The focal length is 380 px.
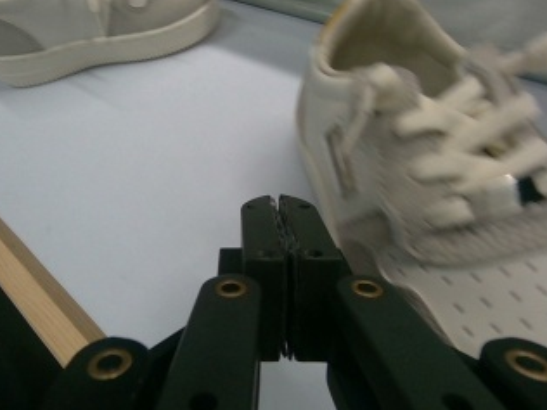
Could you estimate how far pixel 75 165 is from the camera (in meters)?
0.194

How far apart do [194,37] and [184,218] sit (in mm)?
157

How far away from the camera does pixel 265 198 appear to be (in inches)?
4.29

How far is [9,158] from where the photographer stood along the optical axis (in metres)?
0.201

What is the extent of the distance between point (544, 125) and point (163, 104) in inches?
7.94

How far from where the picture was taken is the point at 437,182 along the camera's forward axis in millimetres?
118

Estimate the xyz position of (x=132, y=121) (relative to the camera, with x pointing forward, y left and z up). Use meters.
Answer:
(0.215, 0.083, 0.049)

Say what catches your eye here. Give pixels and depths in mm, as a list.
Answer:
- laced shoe (438, 172): 117 mm

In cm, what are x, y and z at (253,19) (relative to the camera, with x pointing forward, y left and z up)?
(28.4, 1.5, 14.0)

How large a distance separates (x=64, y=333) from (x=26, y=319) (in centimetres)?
2.0

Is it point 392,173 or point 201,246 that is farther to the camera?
point 201,246

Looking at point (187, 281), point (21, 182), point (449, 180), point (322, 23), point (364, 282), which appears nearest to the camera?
point (364, 282)

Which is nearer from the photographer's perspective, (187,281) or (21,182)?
(187,281)

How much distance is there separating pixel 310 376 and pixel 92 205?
0.126 m

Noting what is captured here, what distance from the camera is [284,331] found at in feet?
0.261

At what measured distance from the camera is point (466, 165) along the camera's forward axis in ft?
0.383

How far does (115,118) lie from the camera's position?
0.218 meters

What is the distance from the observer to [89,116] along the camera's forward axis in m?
0.220
